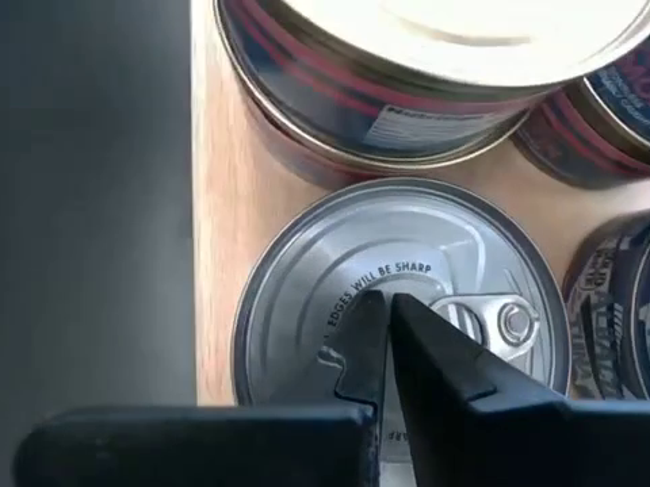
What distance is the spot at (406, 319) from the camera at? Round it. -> around 3 inches
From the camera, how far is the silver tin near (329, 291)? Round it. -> around 4 inches
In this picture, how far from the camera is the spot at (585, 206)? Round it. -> around 6 inches
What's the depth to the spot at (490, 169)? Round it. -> around 6 inches
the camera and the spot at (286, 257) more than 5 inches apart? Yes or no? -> no
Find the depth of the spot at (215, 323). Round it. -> around 5 inches
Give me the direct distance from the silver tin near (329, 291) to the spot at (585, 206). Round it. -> around 4 inches
